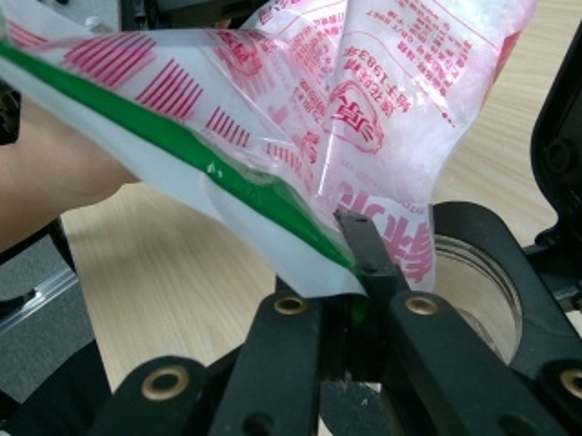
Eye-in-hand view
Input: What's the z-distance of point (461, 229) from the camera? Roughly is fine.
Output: 0.13 metres.
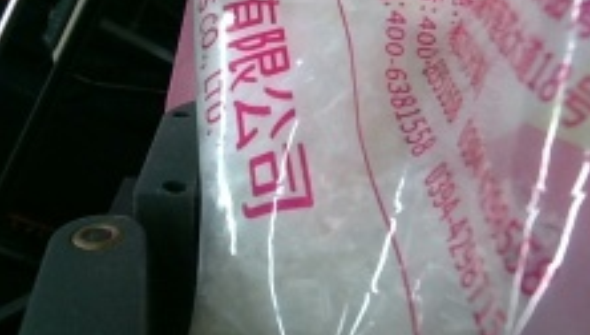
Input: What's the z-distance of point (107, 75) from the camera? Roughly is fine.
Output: 1.73 metres.
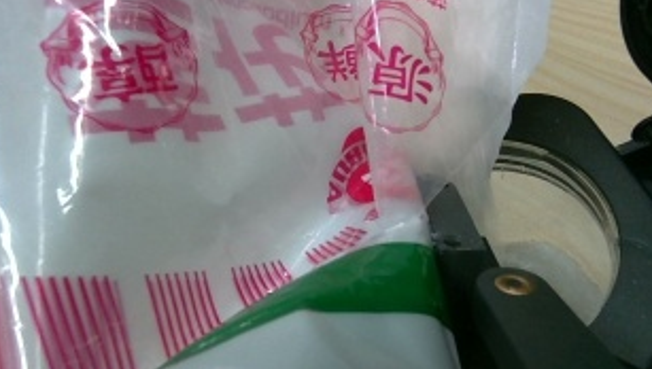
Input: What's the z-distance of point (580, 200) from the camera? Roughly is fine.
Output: 0.10 metres.
